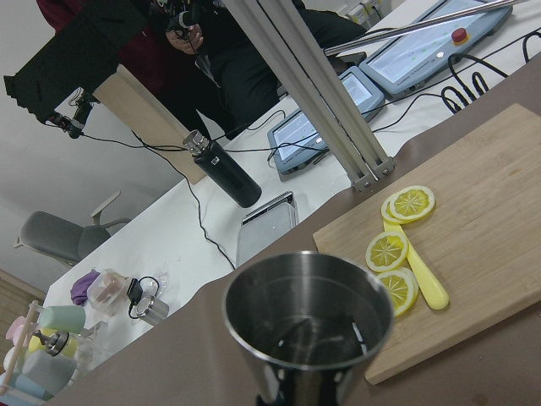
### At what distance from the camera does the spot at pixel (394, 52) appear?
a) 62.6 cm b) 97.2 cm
b) 97.2 cm

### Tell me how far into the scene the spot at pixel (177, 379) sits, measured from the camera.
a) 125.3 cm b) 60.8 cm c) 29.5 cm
b) 60.8 cm

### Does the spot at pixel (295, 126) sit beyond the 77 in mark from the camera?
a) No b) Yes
a) No

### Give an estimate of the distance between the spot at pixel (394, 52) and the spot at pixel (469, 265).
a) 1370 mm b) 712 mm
b) 712 mm

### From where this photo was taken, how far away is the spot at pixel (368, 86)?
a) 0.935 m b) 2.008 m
a) 0.935 m

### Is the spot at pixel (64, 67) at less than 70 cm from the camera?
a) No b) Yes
a) No

